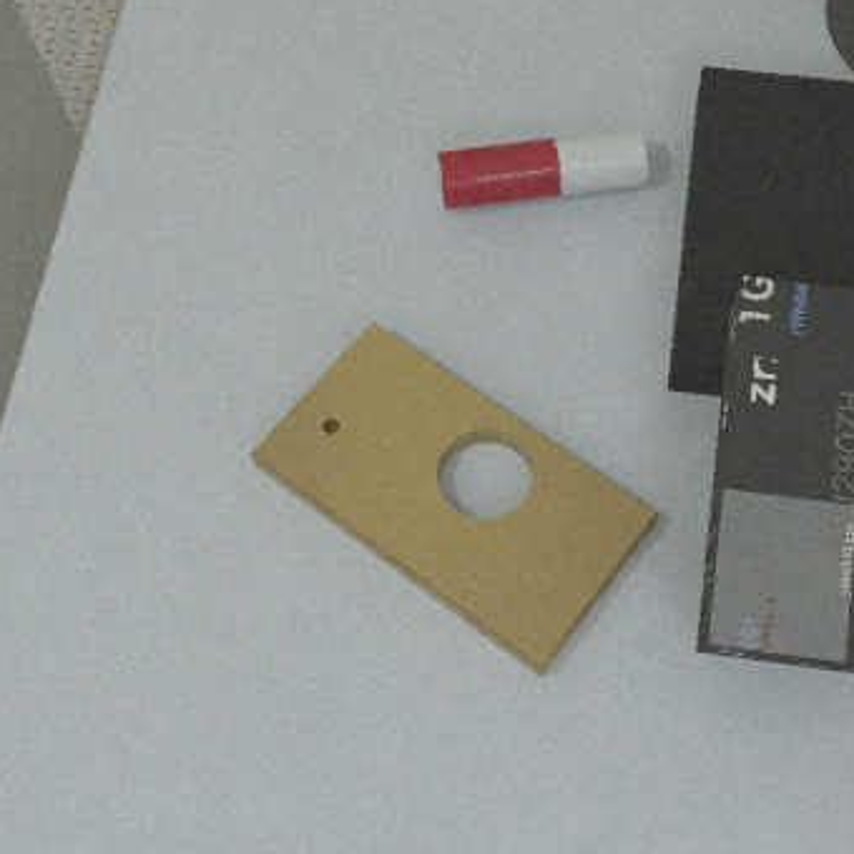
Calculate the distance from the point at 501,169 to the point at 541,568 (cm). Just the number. 13
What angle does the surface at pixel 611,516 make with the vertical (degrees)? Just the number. 90
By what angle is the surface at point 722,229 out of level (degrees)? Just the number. 0
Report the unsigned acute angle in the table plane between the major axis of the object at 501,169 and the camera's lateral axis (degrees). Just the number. 7
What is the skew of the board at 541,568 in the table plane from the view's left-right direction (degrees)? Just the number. 39
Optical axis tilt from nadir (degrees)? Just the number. 26
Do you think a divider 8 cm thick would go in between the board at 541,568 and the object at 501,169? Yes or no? No
